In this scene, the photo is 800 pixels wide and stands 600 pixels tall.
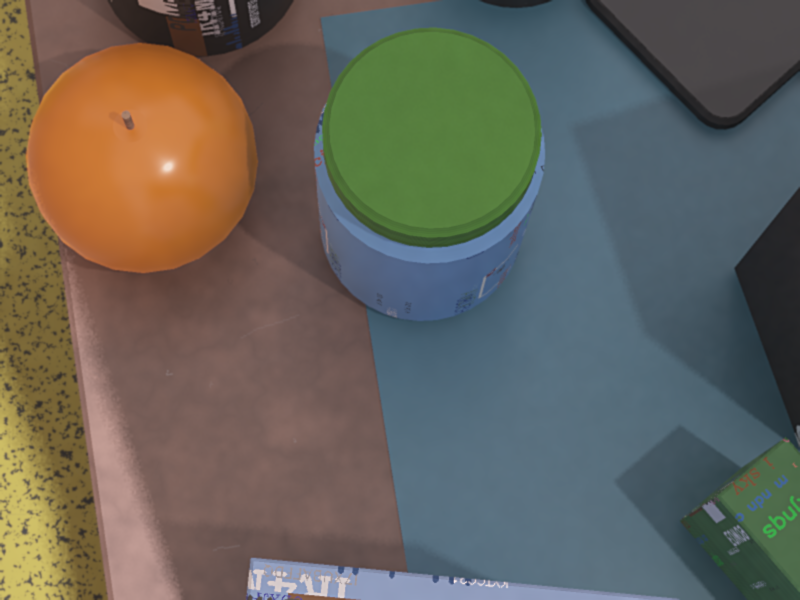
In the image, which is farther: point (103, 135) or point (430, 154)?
point (103, 135)

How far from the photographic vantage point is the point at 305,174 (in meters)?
0.61

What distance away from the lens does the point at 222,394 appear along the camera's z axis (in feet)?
1.94

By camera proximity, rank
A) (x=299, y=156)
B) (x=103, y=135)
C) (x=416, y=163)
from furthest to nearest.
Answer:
(x=299, y=156), (x=103, y=135), (x=416, y=163)

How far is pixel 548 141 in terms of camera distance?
611 millimetres

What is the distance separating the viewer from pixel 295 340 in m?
0.59

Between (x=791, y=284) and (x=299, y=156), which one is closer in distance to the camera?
(x=791, y=284)

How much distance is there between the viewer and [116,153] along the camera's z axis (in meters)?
0.54

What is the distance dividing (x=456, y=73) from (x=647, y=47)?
0.400 feet

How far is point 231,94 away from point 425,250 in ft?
0.29

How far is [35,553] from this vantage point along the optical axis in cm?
119.3

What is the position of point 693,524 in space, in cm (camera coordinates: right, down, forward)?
(8.9, 6.8, 57.0)

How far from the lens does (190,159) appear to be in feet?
1.79

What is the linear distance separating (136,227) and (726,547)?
7.75 inches

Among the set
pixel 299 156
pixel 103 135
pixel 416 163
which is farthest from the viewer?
pixel 299 156

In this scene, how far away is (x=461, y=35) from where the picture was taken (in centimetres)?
51.1

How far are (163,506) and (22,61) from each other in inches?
29.18

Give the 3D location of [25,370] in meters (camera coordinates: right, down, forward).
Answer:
(-0.243, 0.046, 1.219)

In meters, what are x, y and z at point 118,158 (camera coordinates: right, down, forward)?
(-0.081, -0.041, 0.542)

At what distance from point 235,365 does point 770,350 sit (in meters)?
0.17

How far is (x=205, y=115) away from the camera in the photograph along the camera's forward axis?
1.804 ft
